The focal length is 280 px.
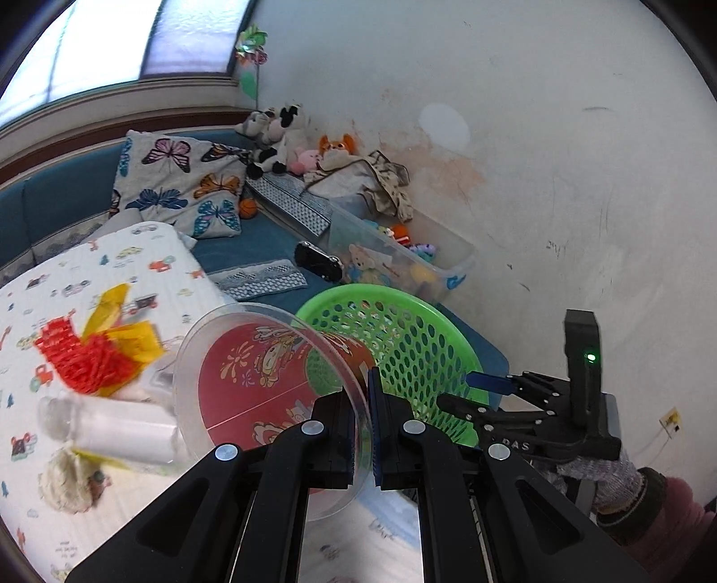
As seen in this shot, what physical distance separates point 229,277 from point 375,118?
2.619 ft

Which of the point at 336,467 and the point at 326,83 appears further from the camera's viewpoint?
the point at 326,83

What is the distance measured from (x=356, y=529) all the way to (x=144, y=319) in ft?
1.03

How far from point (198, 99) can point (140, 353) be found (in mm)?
1895

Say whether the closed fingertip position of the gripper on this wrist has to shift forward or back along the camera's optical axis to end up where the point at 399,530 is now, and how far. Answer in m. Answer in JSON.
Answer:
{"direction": "forward", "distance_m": 0.048}

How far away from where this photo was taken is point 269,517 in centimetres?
4.3

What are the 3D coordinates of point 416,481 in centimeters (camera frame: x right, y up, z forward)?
(1.6, -4.9, 6.4)

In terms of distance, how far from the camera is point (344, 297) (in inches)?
15.22

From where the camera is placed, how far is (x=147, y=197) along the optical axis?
0.75 meters

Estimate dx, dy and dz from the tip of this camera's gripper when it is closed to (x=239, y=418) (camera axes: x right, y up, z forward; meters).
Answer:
(-0.061, -0.024, -0.005)

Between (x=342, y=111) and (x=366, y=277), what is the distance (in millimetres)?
758

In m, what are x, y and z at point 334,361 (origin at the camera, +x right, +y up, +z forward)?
(-0.008, -0.019, 0.092)

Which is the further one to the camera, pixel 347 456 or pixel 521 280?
pixel 521 280

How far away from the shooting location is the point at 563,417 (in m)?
0.16

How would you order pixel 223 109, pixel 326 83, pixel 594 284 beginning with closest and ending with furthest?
pixel 594 284
pixel 326 83
pixel 223 109

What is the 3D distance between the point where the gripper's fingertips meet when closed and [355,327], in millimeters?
309

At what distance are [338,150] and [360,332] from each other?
2.716ft

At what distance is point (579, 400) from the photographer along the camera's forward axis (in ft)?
0.46

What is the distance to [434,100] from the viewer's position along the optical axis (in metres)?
0.73

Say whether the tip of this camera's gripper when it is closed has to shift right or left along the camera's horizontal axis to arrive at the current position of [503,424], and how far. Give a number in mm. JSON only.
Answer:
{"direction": "right", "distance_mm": 109}

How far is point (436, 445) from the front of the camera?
2.67 inches

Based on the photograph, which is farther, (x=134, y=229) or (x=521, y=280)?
(x=521, y=280)

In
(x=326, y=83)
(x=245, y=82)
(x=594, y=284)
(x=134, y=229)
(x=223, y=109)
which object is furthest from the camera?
(x=223, y=109)

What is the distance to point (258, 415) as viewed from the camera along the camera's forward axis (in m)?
0.13

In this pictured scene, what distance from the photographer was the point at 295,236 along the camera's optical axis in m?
1.06

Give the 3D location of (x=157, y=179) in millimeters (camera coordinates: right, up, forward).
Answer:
(-751, 472, 754)

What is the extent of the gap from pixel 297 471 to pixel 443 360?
387 millimetres
